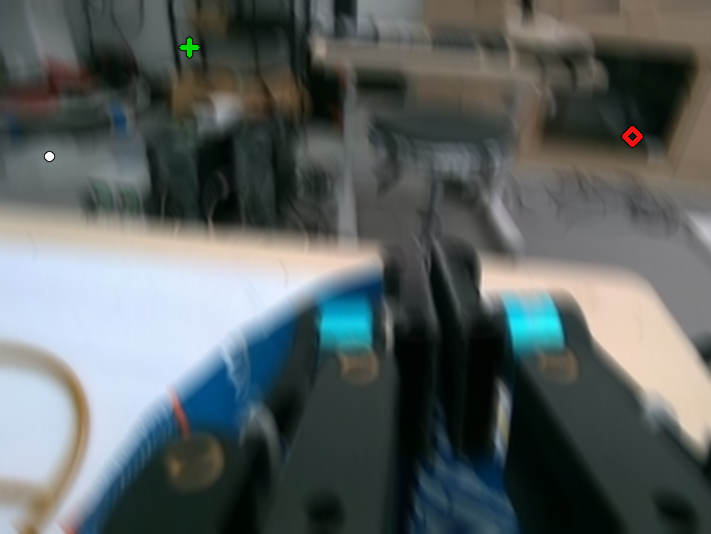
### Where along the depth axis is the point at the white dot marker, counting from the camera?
Approx. 7.2 ft.

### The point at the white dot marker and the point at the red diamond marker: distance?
Approx. 8.8 ft.

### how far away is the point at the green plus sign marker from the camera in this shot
Approx. 9.7 ft.

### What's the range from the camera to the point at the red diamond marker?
Approx. 7.4 ft.

